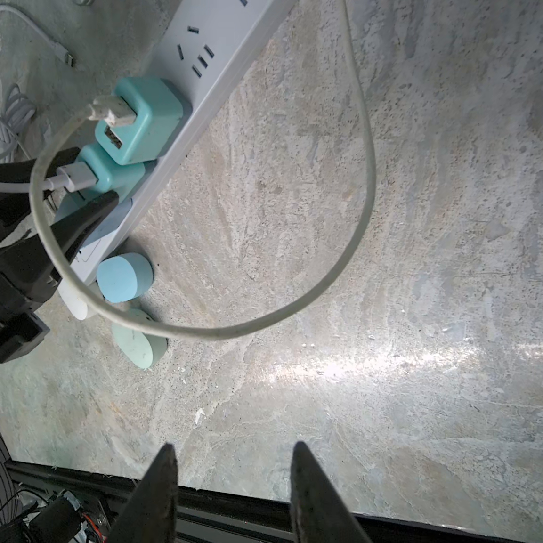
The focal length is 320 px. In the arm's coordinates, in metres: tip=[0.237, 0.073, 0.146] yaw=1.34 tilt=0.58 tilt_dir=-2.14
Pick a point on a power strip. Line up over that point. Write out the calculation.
Power strip: pixel (216, 36)
Spot straight below the gripper: (343, 304)
Gap right in the picture ≈ -0.078 m
Gap up in the picture ≈ 0.150 m
Picture right, in the arm's axes = (cos(yaw), sin(yaw)) = (cos(1.34), sin(1.34)) = (0.229, 0.973)
Picture up, in the arm's axes = (-sin(yaw), cos(yaw)) = (-0.973, 0.229)
Move = gap right · picture right + gap up · picture up = -0.078 · (0.229, 0.973) + 0.150 · (-0.973, 0.229) = (-0.164, -0.042) m
Goal = tip + move = (0.237, 0.073) + (-0.164, -0.042) = (0.073, 0.031) m
Distance to move = √((-0.164)² + (-0.042)²) = 0.169 m
Already lined up (within 0.02 m)? 0.169 ≥ 0.02, so no
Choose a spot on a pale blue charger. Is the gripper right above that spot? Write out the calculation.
Pale blue charger: pixel (125, 271)
Spot straight below the gripper: (343, 304)
Gap right in the picture ≈ -0.185 m
Gap up in the picture ≈ 0.001 m
Picture right, in the arm's axes = (cos(yaw), sin(yaw)) = (cos(1.34), sin(1.34)) = (0.229, 0.973)
Picture up, in the arm's axes = (-sin(yaw), cos(yaw)) = (-0.973, 0.229)
Move = gap right · picture right + gap up · picture up = -0.185 · (0.229, 0.973) + 0.001 · (-0.973, 0.229) = (-0.043, -0.180) m
Goal = tip + move = (0.237, 0.073) + (-0.043, -0.180) = (0.194, -0.107) m
Distance to move = √((-0.043)² + (-0.180)²) = 0.185 m
Lined up (within 0.02 m)? 0.185 ≥ 0.02, so no
